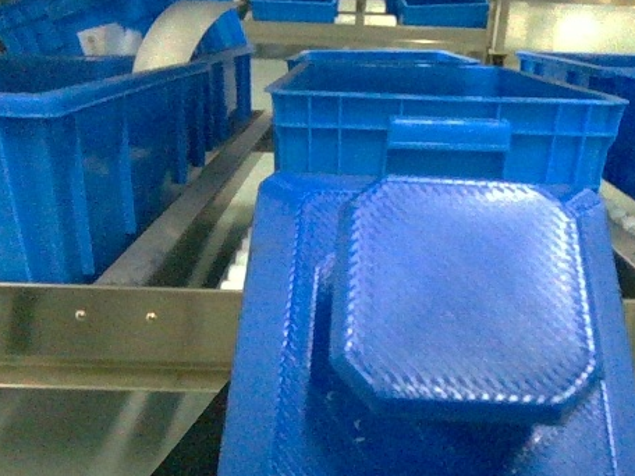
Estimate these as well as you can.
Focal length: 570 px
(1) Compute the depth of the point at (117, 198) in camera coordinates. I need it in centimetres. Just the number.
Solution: 55.5
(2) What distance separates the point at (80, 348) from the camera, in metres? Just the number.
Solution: 0.470
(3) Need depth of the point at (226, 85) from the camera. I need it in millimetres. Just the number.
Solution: 1060
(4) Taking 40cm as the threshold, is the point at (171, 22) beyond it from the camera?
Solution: yes
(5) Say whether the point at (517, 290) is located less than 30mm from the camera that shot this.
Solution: no
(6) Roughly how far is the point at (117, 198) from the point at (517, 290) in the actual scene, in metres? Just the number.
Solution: 0.540
